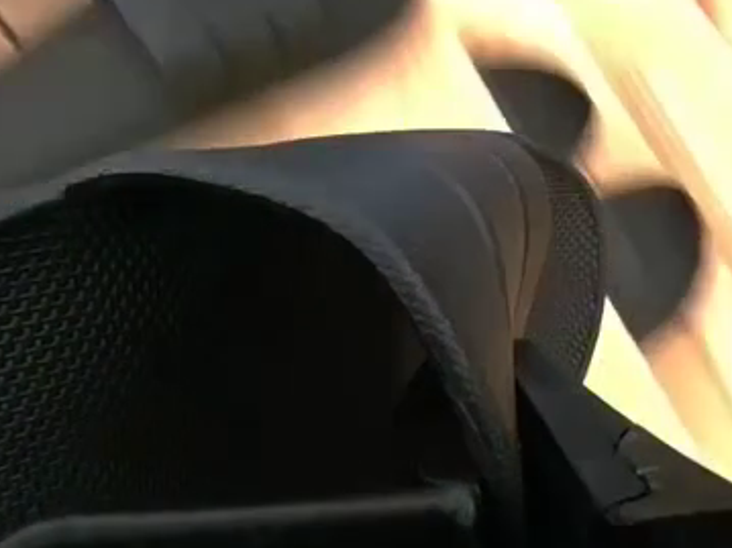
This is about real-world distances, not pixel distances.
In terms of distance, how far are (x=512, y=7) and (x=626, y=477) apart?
1.577 feet

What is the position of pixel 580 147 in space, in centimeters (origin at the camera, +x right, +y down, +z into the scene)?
(14.2, -8.4, 42.5)

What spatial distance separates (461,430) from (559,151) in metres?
0.382

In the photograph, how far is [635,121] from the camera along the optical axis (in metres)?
0.442

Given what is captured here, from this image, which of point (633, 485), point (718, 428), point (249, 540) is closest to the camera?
point (249, 540)

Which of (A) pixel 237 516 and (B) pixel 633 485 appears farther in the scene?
(B) pixel 633 485

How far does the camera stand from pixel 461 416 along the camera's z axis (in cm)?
7.4

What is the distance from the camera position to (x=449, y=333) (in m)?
0.073

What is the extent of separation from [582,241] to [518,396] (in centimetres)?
10.0

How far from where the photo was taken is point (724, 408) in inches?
15.05

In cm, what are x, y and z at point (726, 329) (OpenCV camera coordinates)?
(22.6, 3.5, 39.5)

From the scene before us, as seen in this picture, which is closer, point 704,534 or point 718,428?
point 704,534

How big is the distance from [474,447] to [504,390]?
1.5 cm

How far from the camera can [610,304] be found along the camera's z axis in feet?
1.341

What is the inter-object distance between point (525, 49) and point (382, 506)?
481 mm

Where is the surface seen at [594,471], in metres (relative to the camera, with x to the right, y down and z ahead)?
(0.022, 0.019, 0.063)

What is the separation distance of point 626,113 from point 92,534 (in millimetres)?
470

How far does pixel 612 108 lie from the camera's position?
44.7 centimetres

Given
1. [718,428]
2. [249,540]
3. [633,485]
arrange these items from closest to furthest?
[249,540], [633,485], [718,428]

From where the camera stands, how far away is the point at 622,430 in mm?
70

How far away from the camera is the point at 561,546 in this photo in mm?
69

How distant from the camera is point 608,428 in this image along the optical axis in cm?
7.1
